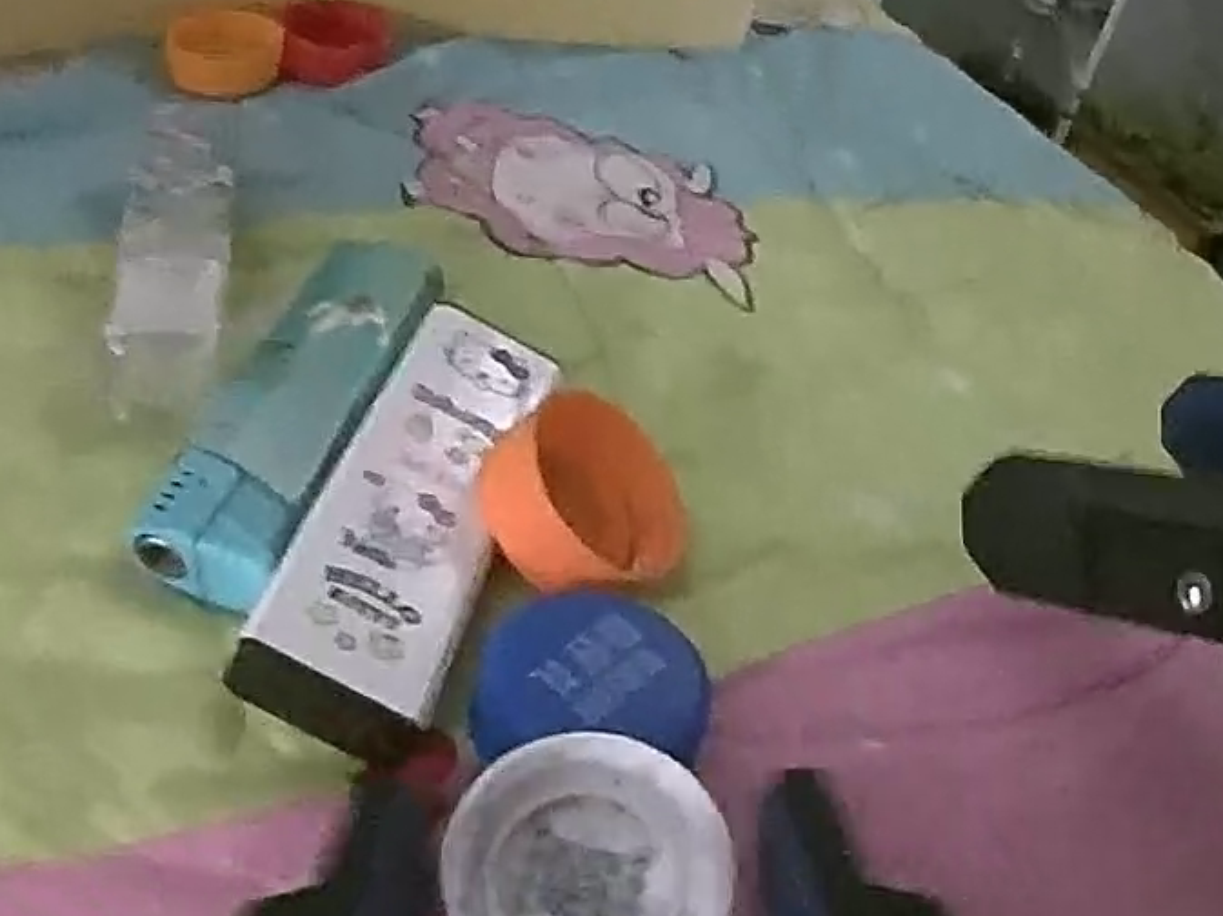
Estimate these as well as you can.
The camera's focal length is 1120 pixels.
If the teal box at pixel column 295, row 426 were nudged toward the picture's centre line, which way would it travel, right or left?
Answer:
Right.
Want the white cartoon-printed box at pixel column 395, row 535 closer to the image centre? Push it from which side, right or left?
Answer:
Left.
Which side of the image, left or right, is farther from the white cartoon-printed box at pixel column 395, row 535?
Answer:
Right.
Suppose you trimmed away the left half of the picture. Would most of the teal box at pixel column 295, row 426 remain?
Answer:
No.
